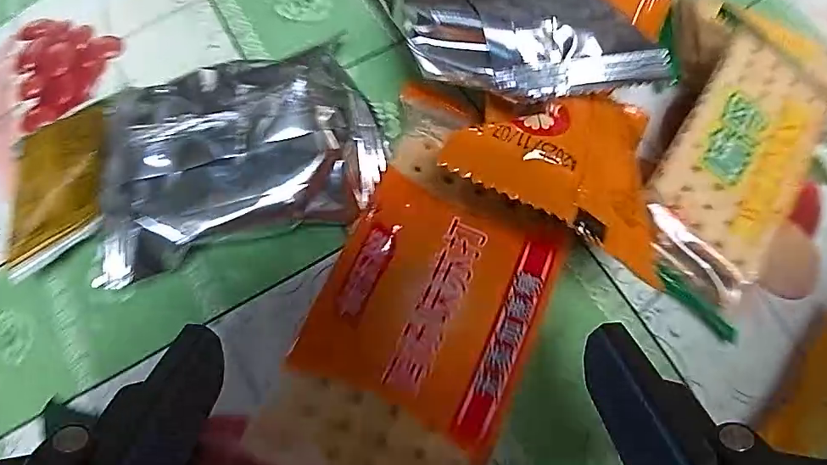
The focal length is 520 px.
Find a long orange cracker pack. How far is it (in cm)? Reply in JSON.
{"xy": [388, 406], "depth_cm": 11.5}
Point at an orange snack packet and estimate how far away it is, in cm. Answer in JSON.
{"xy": [567, 161], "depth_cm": 11.7}
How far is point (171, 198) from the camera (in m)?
0.136
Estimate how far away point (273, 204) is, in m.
0.140
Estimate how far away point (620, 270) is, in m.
0.150
